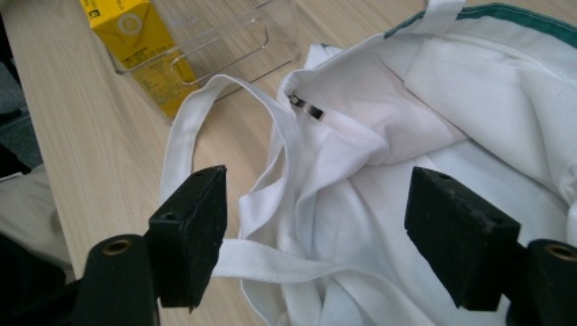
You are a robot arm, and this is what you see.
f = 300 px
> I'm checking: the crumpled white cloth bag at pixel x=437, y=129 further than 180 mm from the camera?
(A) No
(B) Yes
B
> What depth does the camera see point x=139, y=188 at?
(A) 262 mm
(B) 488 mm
A
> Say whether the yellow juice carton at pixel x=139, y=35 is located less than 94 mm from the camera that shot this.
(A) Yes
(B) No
B
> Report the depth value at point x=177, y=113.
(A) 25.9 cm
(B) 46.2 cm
A
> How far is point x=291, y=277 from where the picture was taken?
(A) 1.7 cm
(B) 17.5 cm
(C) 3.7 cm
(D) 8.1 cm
B
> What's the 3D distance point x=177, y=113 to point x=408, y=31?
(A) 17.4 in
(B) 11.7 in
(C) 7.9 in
C
